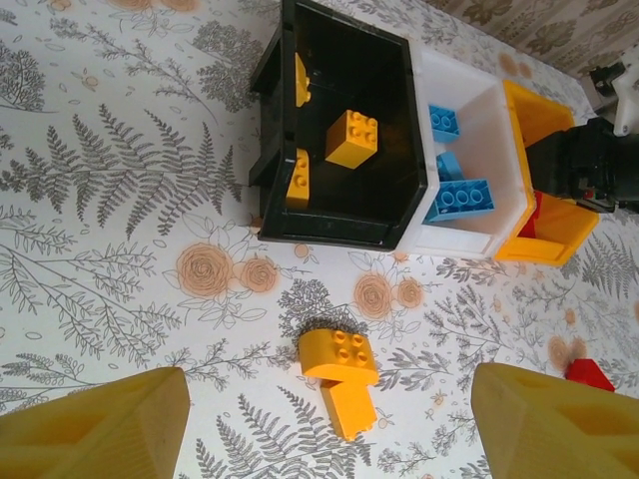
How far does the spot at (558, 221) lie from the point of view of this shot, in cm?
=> 44.1 cm.
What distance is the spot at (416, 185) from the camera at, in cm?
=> 30.1 cm.
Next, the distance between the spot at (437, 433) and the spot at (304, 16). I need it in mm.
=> 363 mm.
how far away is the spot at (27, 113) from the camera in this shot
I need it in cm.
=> 25.6 cm.
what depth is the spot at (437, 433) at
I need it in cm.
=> 33.9 cm.
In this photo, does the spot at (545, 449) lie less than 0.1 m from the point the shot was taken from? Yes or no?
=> Yes.
